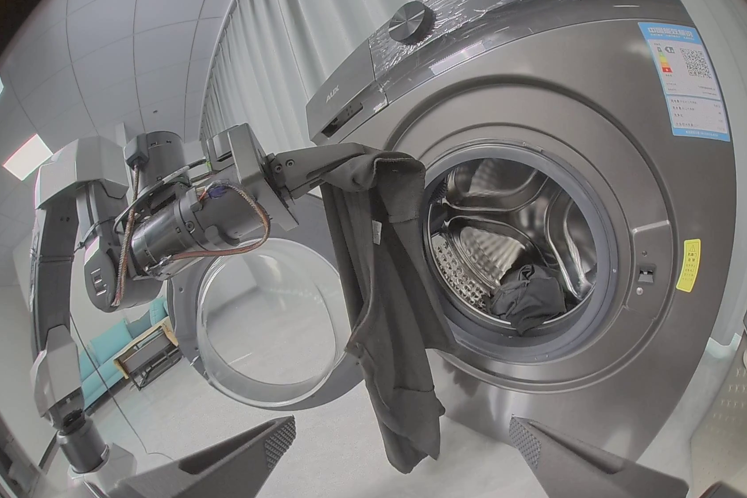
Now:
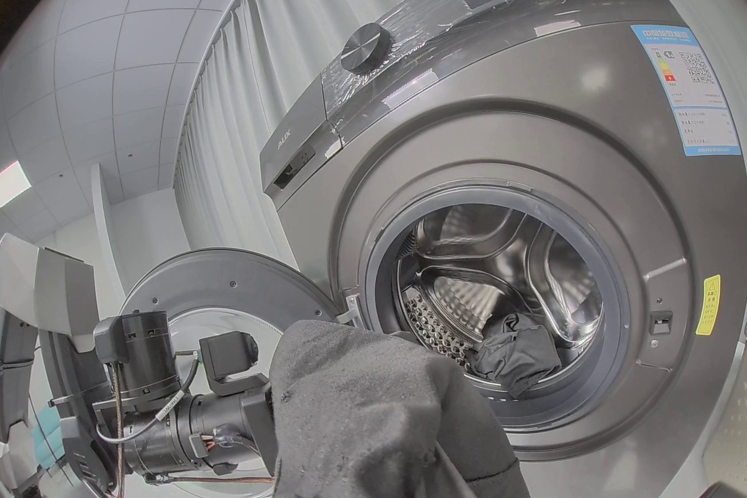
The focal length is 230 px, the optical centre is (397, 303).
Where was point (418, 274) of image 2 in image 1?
[446, 223]
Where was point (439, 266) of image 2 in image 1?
[466, 216]
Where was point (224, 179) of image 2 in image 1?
[255, 130]
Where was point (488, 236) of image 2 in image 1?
[513, 192]
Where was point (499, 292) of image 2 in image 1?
[521, 247]
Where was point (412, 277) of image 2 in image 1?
[439, 225]
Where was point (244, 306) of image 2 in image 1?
[295, 237]
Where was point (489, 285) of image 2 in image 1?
[512, 238]
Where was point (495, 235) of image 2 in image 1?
[520, 192]
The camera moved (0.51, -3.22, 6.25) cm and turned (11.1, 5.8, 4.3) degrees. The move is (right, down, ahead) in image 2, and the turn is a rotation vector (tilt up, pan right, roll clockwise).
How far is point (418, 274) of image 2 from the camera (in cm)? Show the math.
Match in image 1: (446, 223)
Lens distortion: small
Without the rotation = (446, 223) rotated by (-11.1, -5.8, -4.3) degrees = (416, 269)
Shift in y = 269 − 274 = -5 px, too small to triangulate
Estimated depth ≈ 62.2 cm
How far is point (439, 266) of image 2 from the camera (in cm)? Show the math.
Match in image 1: (466, 216)
Lens distortion: small
Without the rotation = (466, 216) rotated by (-11.1, -5.8, -4.3) degrees = (434, 262)
Shift in x = 434 − 439 = -5 px, too small to triangulate
Estimated depth ≈ 58.0 cm
